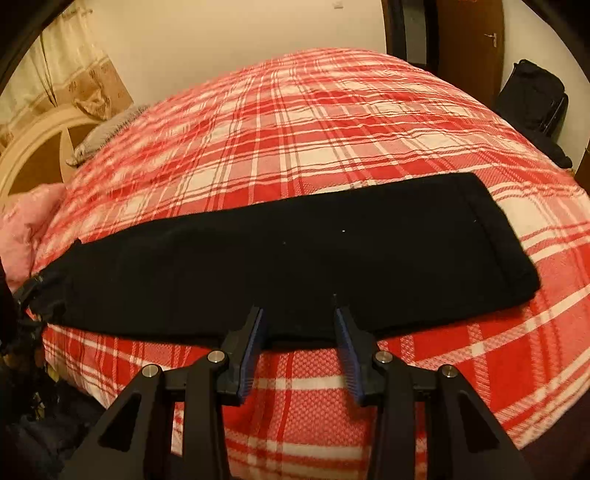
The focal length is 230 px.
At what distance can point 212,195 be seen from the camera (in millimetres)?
266

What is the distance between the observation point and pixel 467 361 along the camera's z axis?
8.0 centimetres

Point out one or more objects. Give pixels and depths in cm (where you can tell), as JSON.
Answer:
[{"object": "headboard", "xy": [33, 144]}, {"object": "grey pillow", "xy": [107, 129]}, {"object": "red plaid cover", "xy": [313, 122], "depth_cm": 33.6}]

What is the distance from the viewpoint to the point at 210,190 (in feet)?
0.900

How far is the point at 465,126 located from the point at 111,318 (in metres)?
0.580

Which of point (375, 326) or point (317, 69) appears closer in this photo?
point (375, 326)

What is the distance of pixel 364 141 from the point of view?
0.267 meters

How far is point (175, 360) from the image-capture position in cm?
15.9

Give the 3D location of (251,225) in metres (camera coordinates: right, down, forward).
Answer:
(-0.038, -0.024, 0.189)

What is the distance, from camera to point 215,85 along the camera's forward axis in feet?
2.587

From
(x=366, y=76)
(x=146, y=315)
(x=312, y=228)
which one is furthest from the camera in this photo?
(x=366, y=76)

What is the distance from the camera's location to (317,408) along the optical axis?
0.336 feet

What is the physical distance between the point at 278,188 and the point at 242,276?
116 millimetres

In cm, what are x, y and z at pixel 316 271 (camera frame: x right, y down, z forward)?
(1.2, 1.1, 14.3)

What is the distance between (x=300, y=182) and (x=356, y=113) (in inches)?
8.58

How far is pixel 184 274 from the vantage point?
0.622 ft

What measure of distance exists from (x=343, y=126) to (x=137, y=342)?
399 millimetres

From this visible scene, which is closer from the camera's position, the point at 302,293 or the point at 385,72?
the point at 302,293
